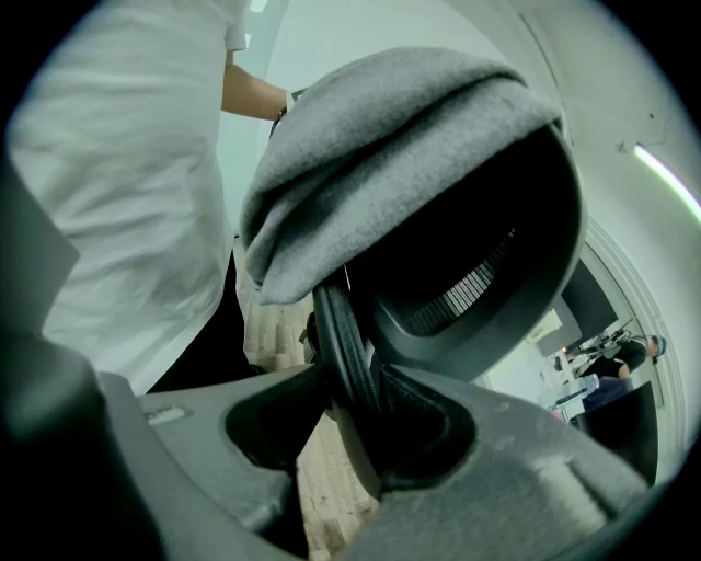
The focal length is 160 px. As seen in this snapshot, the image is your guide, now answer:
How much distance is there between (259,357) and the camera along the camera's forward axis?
100.7cm

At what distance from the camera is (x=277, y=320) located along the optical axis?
1.236m

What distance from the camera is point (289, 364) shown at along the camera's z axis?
103.3cm

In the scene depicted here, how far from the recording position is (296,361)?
1061mm

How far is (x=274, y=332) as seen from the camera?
3.811 ft

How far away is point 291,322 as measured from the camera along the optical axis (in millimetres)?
1244
